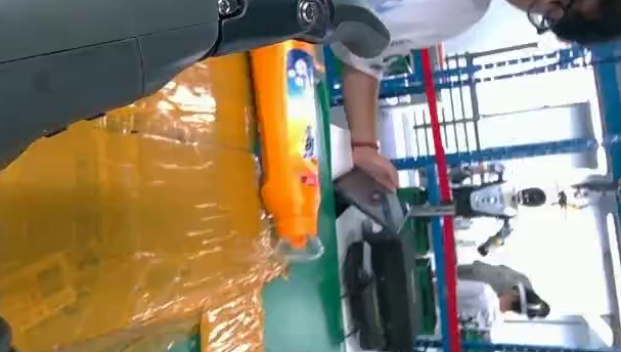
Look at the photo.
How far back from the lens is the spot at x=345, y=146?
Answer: 0.97 metres
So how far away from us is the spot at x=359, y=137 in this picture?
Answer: 1.00 metres
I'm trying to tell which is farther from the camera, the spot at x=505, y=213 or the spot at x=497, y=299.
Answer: the spot at x=505, y=213
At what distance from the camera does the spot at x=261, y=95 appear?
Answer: 0.50 metres
